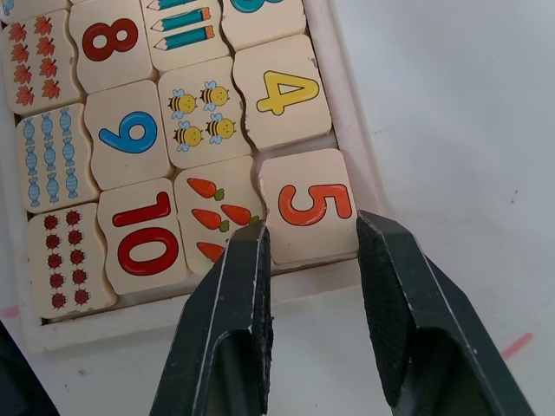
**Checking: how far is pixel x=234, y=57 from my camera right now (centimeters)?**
11.8 centimeters

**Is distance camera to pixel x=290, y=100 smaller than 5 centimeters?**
nope

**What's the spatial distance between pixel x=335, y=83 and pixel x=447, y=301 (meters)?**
0.080 meters

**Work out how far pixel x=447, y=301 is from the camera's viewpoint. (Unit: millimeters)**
63 millimeters

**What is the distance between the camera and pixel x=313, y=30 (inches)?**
4.6 inches

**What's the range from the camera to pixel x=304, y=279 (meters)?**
0.112 meters

